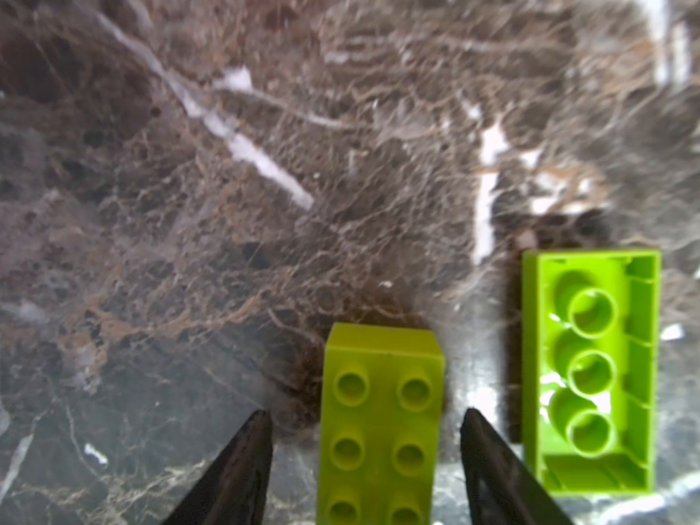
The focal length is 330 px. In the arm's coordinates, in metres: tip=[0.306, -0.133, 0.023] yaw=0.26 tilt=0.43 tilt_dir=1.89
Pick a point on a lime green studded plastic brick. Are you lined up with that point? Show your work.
Lime green studded plastic brick: at (383, 364)
Spot straight below the gripper: (359, 429)
Error right in the image ~ 0.006 m
Error up in the image ~ 0.023 m
Image right, in the arm's axes = (cos(yaw), sin(yaw)) = (cos(0.26), sin(0.26)) = (0.966, 0.257)
Image up, in the arm's axes = (-sin(yaw), cos(yaw)) = (-0.257, 0.966)
Move = error right * image right + error up * image up = 0.006 * (0.966, 0.257) + 0.023 * (-0.257, 0.966) = (0.000, 0.024) m
Target = tip + move = (0.306, -0.133) + (0.000, 0.024) = (0.306, -0.109) m
Length of the move = sqrt(0.000**2 + 0.024**2) = 0.024 m
Lined up (within 0.02 m)? 0.024 >= 0.02, so no
